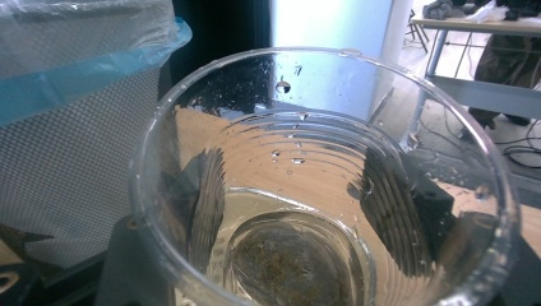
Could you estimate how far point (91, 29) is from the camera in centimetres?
17.7

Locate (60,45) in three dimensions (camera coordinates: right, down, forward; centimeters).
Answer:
(-12.8, -6.6, 16.8)

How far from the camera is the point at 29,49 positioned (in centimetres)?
16.0

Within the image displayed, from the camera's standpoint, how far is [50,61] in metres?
0.168

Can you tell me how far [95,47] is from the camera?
0.182 metres

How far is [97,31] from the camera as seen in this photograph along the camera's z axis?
18.0 centimetres

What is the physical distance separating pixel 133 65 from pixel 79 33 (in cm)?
3.6

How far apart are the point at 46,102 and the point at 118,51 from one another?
5.6 centimetres

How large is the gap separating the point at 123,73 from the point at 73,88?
3.2cm

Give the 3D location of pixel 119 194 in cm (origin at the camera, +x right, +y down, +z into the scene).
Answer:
(-15.0, 4.2, 27.6)

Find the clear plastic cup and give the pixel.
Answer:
[319, 185]

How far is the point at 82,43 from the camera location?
0.578 feet

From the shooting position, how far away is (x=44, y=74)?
0.169m

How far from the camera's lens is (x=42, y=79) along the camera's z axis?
0.557 ft
